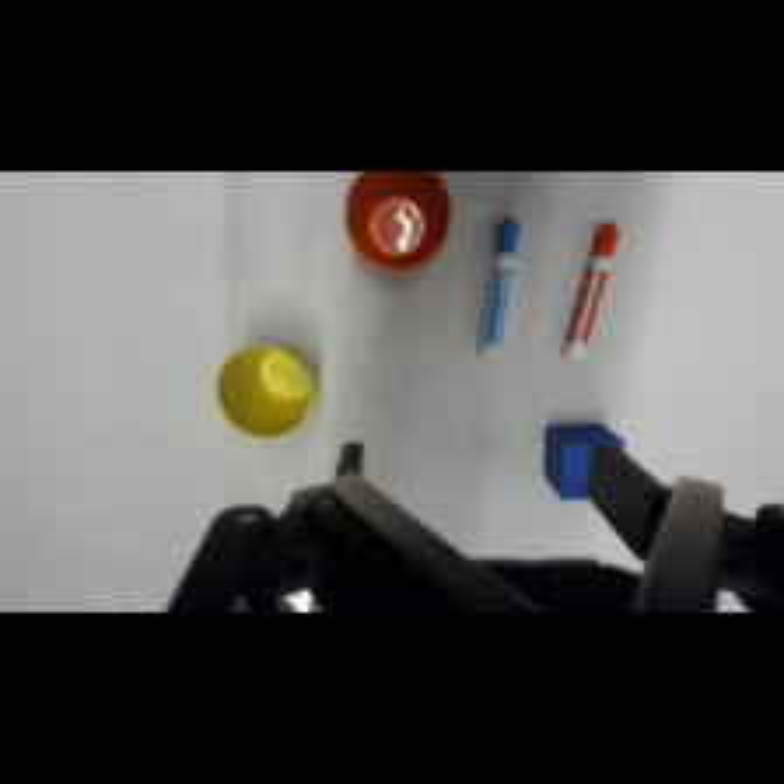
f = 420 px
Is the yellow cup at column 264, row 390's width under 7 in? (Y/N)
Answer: Y
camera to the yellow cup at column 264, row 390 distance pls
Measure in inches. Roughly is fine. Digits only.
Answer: 16
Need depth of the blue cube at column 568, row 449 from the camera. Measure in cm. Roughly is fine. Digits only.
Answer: 38
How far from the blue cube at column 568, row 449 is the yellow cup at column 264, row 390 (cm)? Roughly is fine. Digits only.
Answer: 29
